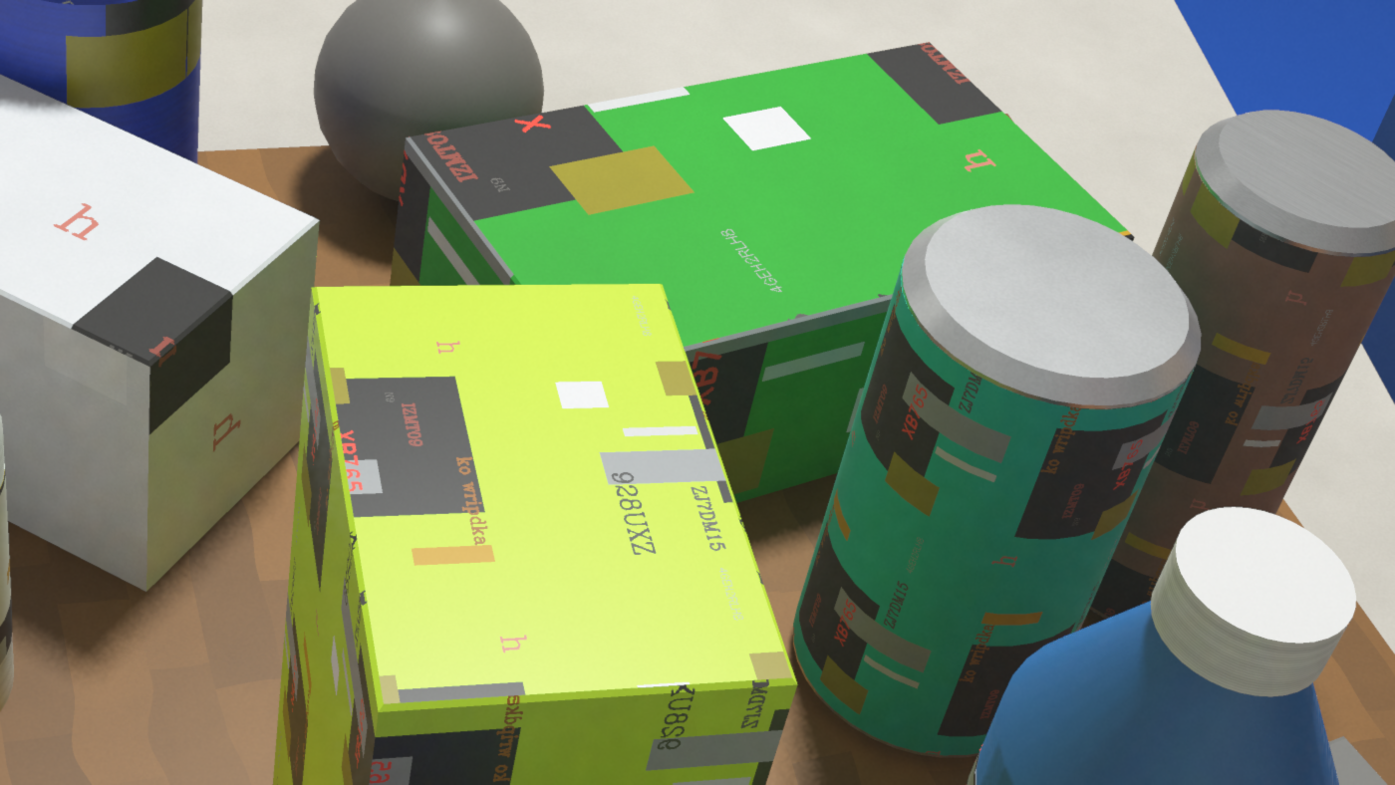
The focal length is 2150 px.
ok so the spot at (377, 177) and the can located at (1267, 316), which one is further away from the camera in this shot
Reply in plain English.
Looking at the spot at (377, 177) and the can located at (1267, 316), the one further back is the spot at (377, 177).
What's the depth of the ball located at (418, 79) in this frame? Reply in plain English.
The camera sees the ball located at (418, 79) at a depth of 59.5 centimeters.
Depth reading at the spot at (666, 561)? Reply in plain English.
In this image, the depth of the spot at (666, 561) is roughly 33.8 centimeters.
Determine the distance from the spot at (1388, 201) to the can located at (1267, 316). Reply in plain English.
The estimated distance from the can located at (1267, 316) to the spot at (1388, 201) is 3.7 centimeters.
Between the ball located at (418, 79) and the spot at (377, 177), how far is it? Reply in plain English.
A straight line from the spot at (377, 177) to the ball located at (418, 79) would be 3.4 centimeters long.
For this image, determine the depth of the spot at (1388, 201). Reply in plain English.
The camera sees the spot at (1388, 201) at a depth of 48.6 centimeters.
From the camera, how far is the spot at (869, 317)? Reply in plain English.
Relative to the camera, the spot at (869, 317) sits at a depth of 54.5 centimeters.
